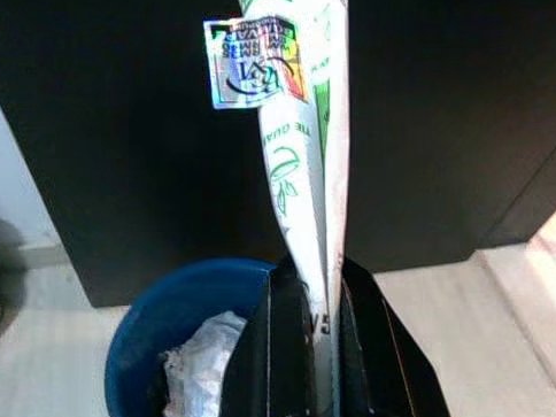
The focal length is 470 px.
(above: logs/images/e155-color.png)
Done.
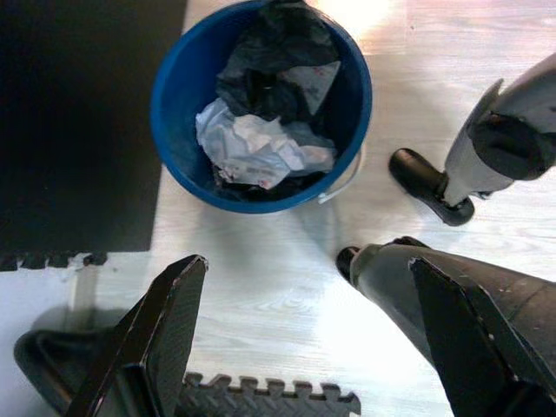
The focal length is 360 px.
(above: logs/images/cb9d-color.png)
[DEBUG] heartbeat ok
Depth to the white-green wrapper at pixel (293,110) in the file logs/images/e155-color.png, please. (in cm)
10.2 centimeters.
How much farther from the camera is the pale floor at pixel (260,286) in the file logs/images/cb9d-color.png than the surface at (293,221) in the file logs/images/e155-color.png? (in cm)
58.7 centimeters.
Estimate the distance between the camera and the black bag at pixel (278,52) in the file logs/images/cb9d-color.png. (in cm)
51.9 centimeters.
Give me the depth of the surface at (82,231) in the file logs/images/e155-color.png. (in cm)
66.5 centimeters.
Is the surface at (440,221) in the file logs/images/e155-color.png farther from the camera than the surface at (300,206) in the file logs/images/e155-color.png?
Yep.
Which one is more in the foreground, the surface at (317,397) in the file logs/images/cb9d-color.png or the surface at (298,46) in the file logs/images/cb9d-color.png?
The surface at (298,46) in the file logs/images/cb9d-color.png.
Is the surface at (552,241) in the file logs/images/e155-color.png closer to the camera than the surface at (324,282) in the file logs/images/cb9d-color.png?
Nope.
